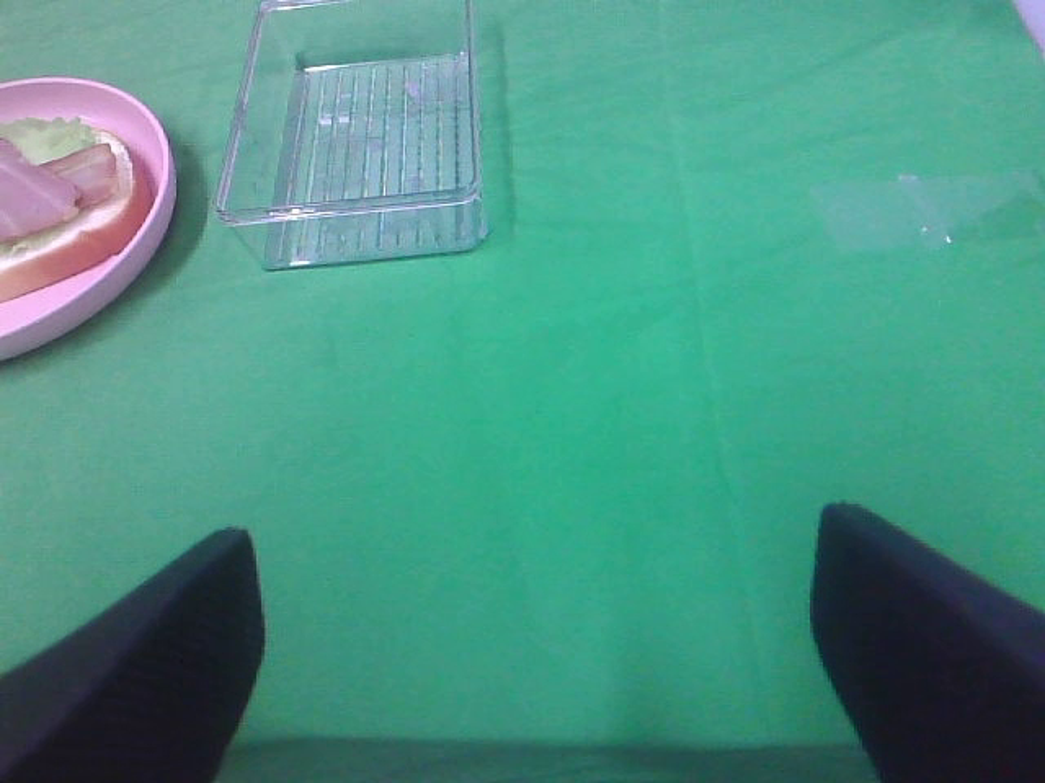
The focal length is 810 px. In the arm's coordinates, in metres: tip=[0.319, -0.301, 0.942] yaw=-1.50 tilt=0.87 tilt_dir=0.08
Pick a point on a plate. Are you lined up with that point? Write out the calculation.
Plate: at (38, 317)
Going straight down, the gripper lands at: (520, 719)
Offset right in the image ≈ -0.230 m
Offset up in the image ≈ 0.182 m
Image right, in the arm's axes = (cos(yaw), sin(yaw)) = (cos(-1.50), sin(-1.50)) = (0.071, -0.997)
Image up, in the arm's axes = (-sin(yaw), cos(yaw)) = (0.997, 0.071)
Move = offset right × image right + offset up × image up = -0.230 × (0.071, -0.997) + 0.182 × (0.997, 0.071) = (0.165, 0.242) m
Target = tip + move = (0.319, -0.301) + (0.165, 0.242) = (0.484, -0.059) m
Length of the move = √(0.165² + 0.242²) = 0.293 m
Lined up (within 0.02 m)? 0.293 ≥ 0.02, so no
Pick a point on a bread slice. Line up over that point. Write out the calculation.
Bread slice: at (56, 253)
Going straight down, the gripper lands at: (520, 719)
Offset right in the image ≈ -0.242 m
Offset up in the image ≈ 0.231 m
Image right, in the arm's axes = (cos(yaw), sin(yaw)) = (cos(-1.50), sin(-1.50)) = (0.071, -0.997)
Image up, in the arm's axes = (-sin(yaw), cos(yaw)) = (0.997, 0.071)
Move = offset right × image right + offset up × image up = -0.242 × (0.071, -0.997) + 0.231 × (0.997, 0.071) = (0.213, 0.258) m
Target = tip + move = (0.319, -0.301) + (0.213, 0.258) = (0.532, -0.043) m
Length of the move = √(0.213² + 0.258²) = 0.335 m
Lined up to begin with (within 0.02 m)? 0.335 ≥ 0.02, so no
